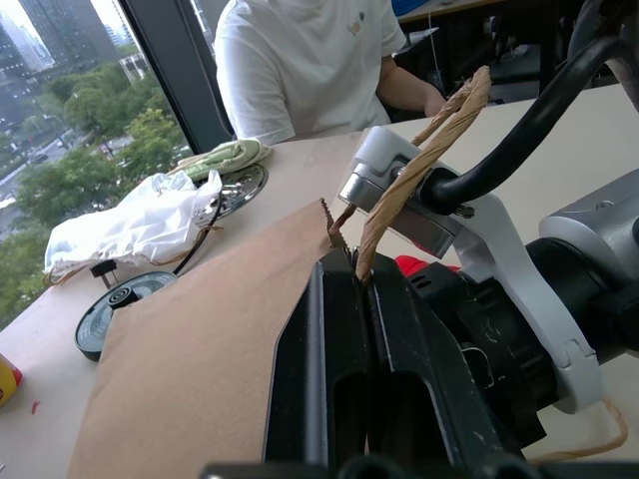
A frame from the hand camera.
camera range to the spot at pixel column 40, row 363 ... 16.5 inches.
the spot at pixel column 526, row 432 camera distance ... 5.0 inches.
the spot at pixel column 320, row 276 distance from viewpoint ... 3.1 inches.
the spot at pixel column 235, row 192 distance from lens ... 24.6 inches.
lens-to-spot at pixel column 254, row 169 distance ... 26.9 inches.
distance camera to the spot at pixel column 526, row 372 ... 4.8 inches.
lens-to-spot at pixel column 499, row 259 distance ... 4.9 inches.
